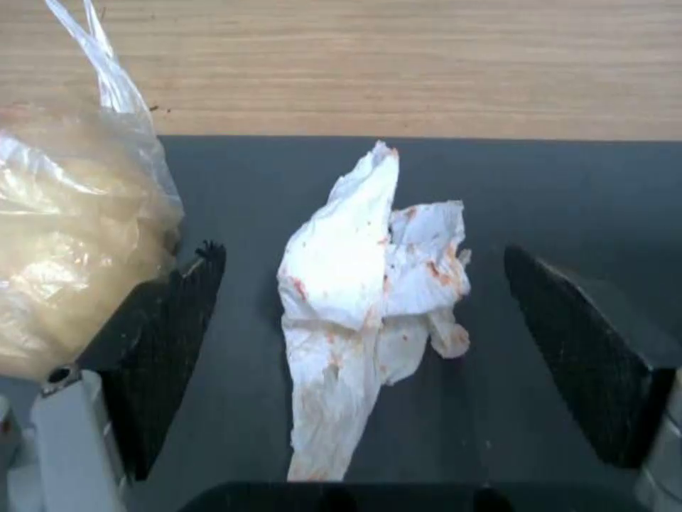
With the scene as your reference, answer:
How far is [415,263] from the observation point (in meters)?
0.13

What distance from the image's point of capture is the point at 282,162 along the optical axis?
0.19 m

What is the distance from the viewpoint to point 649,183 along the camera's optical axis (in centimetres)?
21.0

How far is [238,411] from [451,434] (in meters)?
0.08

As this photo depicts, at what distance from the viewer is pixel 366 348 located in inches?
5.05

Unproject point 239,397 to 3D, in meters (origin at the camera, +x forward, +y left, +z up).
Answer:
(0.134, 0.040, -0.041)

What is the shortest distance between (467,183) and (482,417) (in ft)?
0.32

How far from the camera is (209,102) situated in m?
0.21

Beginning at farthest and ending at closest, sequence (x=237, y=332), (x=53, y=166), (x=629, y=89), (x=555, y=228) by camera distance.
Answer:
(x=629, y=89)
(x=555, y=228)
(x=237, y=332)
(x=53, y=166)

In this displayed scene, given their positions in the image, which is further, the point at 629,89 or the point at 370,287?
the point at 629,89

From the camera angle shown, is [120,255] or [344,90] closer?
[120,255]

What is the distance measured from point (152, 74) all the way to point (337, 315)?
18.2cm

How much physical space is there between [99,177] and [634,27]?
40.5cm

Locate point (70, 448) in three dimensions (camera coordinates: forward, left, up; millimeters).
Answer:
(63, 50, -27)

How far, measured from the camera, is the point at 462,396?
0.14 m

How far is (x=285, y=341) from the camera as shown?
0.434 ft

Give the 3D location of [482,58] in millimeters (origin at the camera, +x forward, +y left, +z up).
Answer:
(254, -103, 108)

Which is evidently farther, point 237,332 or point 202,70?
point 202,70

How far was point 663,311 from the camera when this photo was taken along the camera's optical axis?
16.9 centimetres

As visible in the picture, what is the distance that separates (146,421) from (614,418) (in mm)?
108

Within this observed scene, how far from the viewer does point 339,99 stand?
218 mm

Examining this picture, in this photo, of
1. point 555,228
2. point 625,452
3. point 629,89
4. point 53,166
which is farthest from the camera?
point 629,89

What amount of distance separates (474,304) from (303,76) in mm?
151
